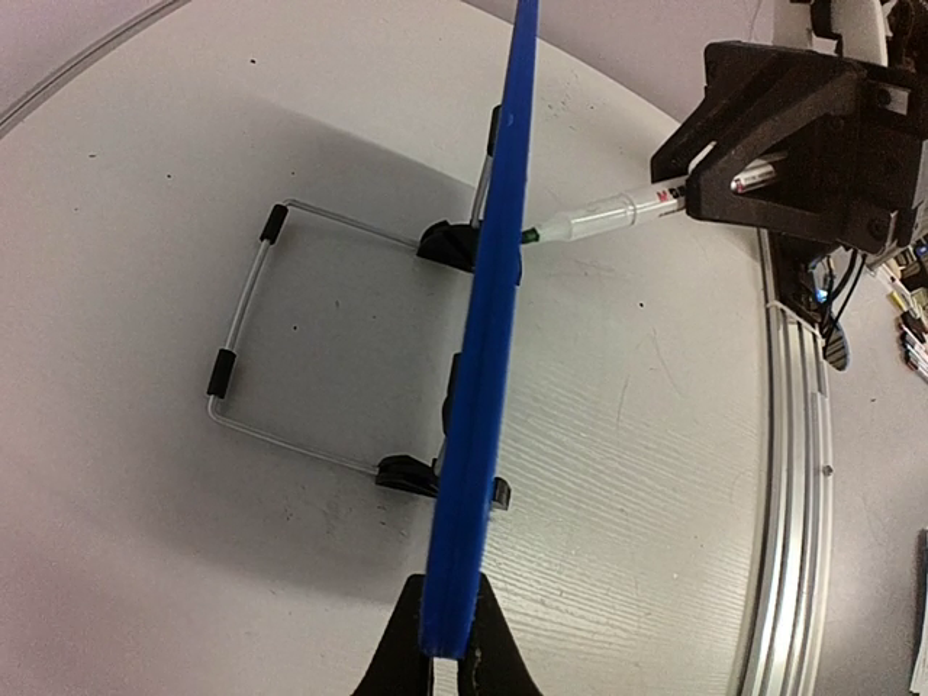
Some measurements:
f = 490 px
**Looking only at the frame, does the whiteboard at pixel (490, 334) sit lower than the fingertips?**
No.

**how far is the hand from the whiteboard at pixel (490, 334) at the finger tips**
Around 2.4 in to the whiteboard at pixel (490, 334).

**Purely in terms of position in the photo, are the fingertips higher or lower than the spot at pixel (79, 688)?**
In the photo, the fingertips appear higher than the spot at pixel (79, 688).

